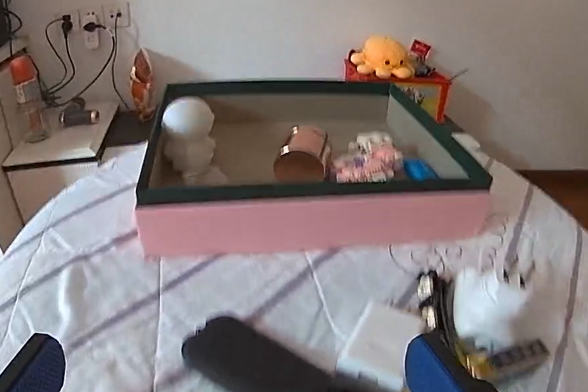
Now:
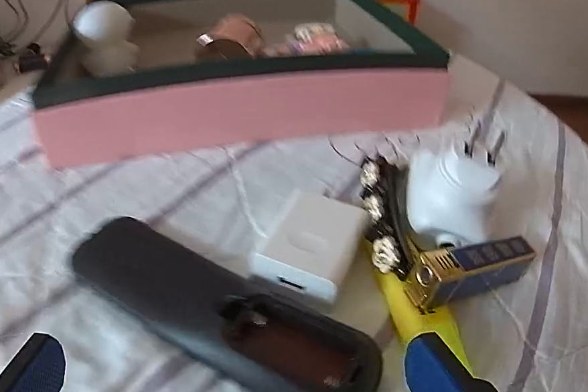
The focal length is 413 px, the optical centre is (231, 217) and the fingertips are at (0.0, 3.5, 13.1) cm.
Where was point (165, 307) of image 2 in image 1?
out of view
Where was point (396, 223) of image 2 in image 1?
[446, 329]
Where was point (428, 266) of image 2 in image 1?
[470, 367]
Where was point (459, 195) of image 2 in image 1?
[496, 311]
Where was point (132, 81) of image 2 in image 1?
[226, 192]
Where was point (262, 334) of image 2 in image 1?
out of view
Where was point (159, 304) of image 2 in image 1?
out of view
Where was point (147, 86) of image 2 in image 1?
[239, 198]
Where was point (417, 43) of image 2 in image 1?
[463, 161]
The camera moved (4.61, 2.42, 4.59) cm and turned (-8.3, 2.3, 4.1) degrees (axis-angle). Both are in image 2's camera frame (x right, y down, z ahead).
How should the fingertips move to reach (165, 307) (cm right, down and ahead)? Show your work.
In image 1: out of view, so can't triangulate
Depth by eye ≈ 16.5 cm
Right of the camera = (x - centre x) × depth / focal length = (165 - 231) × 16.5 / 413 = -2.6 cm
Down from the camera = (y - centre y) × depth / focal length = (307 - 217) × 16.5 / 413 = 3.6 cm
From the fingertips = (right, down, depth) - fingertips = (-2.6, 3.6, 16.5) - (0.0, 3.5, 13.1) = (-2.6, 0.1, 3.4) cm
If I closed now, would that point be between the fingertips? no
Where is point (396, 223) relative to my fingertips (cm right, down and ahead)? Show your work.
In image 1: (446, 329)
Lens distortion: too large to triangulate
Depth by eye ≈ 18.3 cm
Right of the camera ≈ 7.7 cm
Down from the camera ≈ 0.3 cm
From the fingertips = (right, down, depth) - fingertips = (7.7, 0.3, 18.3) - (0.0, 3.5, 13.1) = (7.7, -3.2, 5.2) cm
If I closed now, would that point be between the fingertips? no
